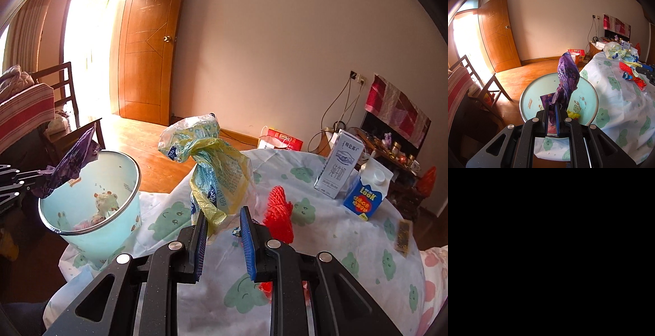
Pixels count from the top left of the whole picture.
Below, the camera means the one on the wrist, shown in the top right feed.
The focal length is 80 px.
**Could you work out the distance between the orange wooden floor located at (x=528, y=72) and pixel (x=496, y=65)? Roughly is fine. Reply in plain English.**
The distance is about 97 cm.

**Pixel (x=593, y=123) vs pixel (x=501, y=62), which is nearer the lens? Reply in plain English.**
Closer: pixel (x=593, y=123)

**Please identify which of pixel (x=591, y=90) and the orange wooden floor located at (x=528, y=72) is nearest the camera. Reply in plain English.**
Looks like pixel (x=591, y=90).

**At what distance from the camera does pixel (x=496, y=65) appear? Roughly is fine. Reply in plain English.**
It's about 160 cm away.

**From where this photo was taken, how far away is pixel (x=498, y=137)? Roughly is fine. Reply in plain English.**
About 4 cm from the camera.

